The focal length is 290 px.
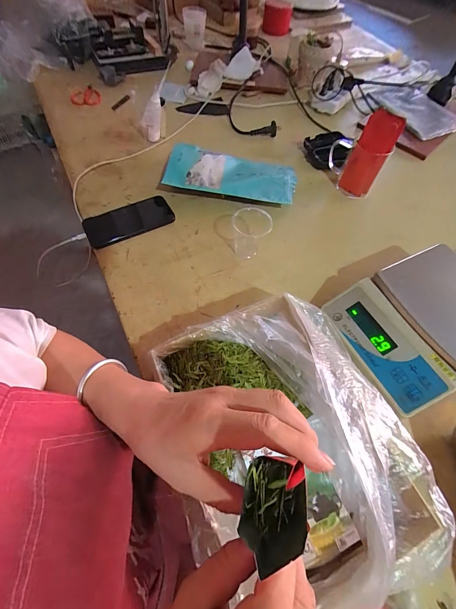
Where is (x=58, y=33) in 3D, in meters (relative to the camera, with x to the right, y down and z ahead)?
(-0.423, -0.675, 0.719)

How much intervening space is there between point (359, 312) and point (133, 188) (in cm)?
49.4

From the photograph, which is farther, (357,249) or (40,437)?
(357,249)

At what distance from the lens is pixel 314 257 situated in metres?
0.538

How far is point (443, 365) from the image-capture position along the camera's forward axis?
38.2 cm

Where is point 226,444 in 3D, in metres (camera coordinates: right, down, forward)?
(-0.001, 0.093, 0.193)

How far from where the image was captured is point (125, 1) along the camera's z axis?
3.089 ft

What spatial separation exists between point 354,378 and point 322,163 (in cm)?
54.7

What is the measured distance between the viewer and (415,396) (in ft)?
1.244

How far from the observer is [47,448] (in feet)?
0.694

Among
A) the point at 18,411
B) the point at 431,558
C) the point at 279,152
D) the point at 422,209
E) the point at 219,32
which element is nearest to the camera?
the point at 18,411

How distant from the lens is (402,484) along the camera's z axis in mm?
296

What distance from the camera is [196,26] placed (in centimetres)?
82.0

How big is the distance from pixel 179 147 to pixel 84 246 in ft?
3.394

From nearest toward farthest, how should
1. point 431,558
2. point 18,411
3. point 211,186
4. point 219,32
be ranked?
point 18,411, point 431,558, point 211,186, point 219,32

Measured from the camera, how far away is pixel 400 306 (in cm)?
42.7

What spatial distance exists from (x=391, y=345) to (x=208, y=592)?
0.362m

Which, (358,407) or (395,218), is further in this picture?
(395,218)

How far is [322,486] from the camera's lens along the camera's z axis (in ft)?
1.106

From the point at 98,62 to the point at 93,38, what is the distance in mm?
47

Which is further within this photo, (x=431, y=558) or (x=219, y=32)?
(x=219, y=32)

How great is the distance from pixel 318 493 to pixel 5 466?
30.9 centimetres

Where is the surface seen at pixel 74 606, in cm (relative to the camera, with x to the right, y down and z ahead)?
(-10.2, 20.0, 19.2)
